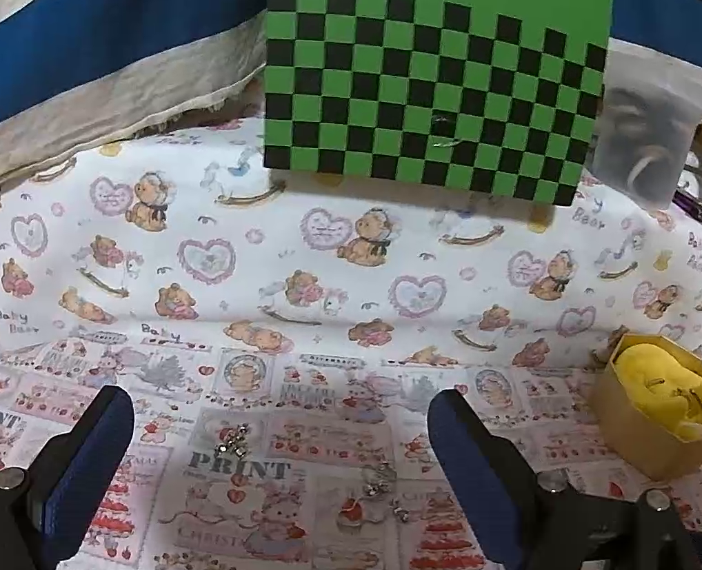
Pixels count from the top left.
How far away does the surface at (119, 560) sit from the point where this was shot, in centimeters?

14.3 cm

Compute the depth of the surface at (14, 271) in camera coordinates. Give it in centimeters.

23.5 cm

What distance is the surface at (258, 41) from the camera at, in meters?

0.248 m

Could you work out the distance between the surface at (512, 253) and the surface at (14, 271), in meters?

0.343 m

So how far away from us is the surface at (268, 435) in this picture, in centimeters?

22.6 cm

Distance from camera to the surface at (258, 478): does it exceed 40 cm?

no

